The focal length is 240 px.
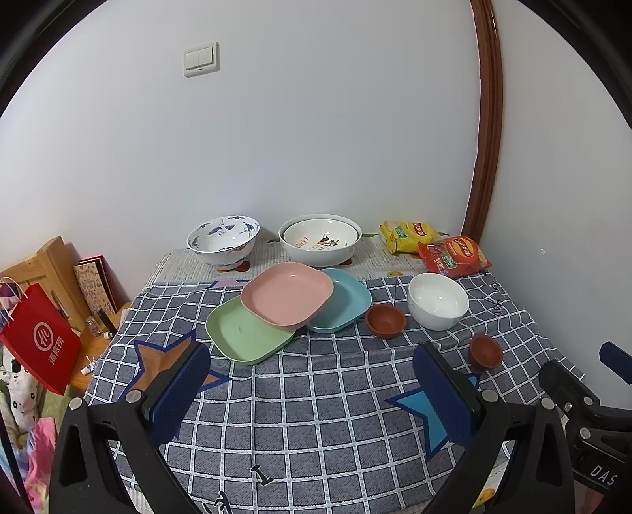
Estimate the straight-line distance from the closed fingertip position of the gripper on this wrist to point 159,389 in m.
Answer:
0.084

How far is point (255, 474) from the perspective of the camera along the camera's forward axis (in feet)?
0.716

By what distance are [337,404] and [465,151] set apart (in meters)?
0.773

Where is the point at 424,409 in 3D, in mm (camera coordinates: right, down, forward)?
(161, 191, 283)

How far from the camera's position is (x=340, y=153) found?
57.1cm

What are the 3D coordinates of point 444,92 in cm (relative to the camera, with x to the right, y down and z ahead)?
(37.9, -52.3, 46.9)

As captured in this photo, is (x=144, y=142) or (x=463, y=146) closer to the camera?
(x=144, y=142)

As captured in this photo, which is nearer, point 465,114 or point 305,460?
point 305,460

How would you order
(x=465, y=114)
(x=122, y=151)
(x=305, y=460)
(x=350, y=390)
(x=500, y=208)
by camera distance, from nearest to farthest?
(x=305, y=460) → (x=350, y=390) → (x=122, y=151) → (x=465, y=114) → (x=500, y=208)

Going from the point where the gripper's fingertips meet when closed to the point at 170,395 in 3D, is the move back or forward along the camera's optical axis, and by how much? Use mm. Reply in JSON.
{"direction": "back", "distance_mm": 63}

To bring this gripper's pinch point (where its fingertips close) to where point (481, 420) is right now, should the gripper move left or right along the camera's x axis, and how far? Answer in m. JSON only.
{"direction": "right", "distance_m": 0.055}

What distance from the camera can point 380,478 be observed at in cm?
21.1

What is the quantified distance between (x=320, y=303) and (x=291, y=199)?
0.346 meters

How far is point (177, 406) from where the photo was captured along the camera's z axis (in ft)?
0.232

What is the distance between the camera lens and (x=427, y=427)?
25.9 centimetres

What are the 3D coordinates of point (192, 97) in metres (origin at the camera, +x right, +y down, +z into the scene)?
(-0.298, -0.443, 0.428)

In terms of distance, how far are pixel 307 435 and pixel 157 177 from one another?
68.6cm

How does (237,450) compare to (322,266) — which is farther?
(322,266)

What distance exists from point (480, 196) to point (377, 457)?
2.574 feet

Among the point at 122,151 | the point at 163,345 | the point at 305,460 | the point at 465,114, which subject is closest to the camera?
the point at 305,460

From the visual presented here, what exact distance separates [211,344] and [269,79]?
0.596 m

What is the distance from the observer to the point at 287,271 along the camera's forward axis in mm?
469

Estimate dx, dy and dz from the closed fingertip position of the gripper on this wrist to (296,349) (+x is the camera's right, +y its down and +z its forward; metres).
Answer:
(-0.025, 0.081, 0.239)

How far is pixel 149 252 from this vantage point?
0.648 m

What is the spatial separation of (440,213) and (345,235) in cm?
35.6

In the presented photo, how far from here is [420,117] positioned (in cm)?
52.1

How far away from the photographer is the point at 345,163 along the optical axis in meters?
0.589
